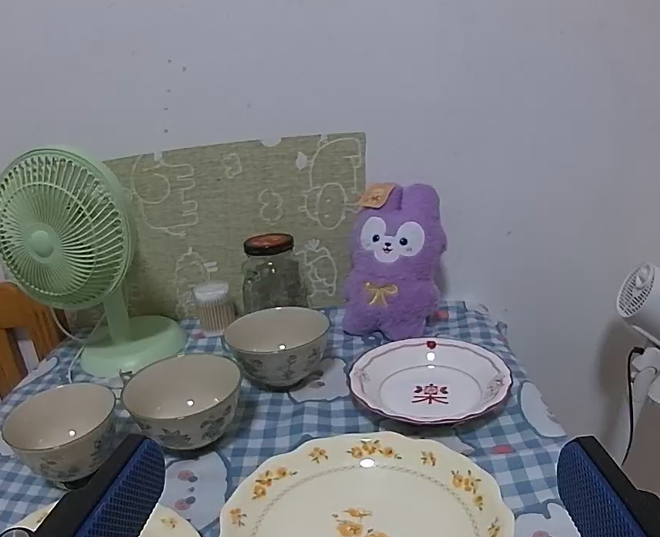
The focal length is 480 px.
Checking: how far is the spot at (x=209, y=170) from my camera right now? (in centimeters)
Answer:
About 70.4 centimeters
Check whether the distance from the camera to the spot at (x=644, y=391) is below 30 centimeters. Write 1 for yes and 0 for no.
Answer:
0
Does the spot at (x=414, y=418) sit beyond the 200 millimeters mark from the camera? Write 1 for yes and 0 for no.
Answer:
1
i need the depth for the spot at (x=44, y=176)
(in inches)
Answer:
About 18.9 inches
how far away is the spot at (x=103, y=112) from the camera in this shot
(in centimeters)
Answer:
About 67.3 centimeters
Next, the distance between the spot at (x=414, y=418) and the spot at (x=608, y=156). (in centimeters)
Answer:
About 57.4 centimeters
